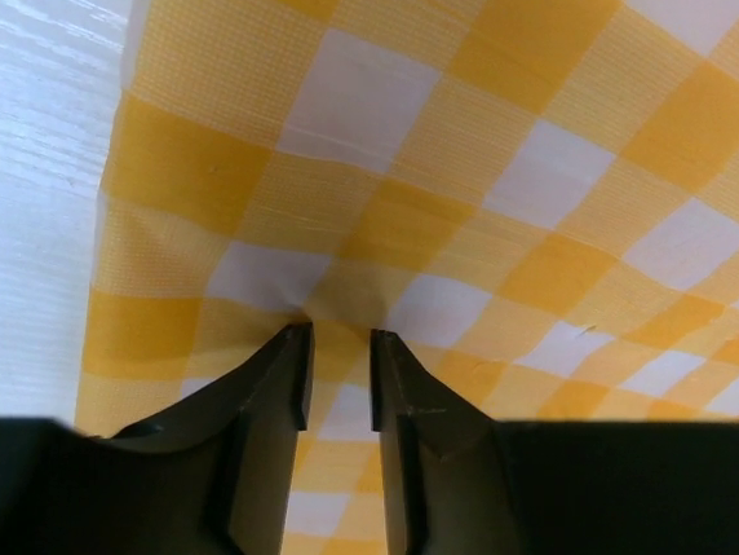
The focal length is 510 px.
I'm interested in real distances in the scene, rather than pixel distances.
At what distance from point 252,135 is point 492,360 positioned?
0.349 feet

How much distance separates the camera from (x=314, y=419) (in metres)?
0.167

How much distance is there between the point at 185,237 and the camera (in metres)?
0.113

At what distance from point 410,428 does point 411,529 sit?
1.7cm

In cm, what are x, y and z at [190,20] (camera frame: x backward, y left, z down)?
(-8.8, 3.1, -4.5)

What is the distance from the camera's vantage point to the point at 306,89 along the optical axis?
0.100m

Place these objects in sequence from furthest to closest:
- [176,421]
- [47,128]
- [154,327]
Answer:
[154,327]
[47,128]
[176,421]

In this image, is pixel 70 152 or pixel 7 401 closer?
pixel 70 152

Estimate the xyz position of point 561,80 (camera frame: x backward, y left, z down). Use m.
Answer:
(-0.108, -0.041, -0.042)

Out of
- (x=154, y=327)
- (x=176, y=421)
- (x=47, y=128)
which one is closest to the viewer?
(x=176, y=421)

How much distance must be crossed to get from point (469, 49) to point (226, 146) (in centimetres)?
5.2

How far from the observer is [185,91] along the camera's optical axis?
95 millimetres

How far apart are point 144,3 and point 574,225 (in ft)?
0.364

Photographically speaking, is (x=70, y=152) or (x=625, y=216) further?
(x=625, y=216)

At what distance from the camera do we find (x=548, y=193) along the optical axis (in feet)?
0.416

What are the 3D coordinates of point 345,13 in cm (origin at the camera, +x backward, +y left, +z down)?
(-9.3, 0.4, -4.8)

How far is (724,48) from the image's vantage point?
0.111 m

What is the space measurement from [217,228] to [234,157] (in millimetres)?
18

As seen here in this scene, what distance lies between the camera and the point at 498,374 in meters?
0.172

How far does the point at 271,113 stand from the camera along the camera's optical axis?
0.101 metres

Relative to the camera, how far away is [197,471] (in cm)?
5.9

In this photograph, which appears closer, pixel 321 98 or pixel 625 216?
pixel 321 98
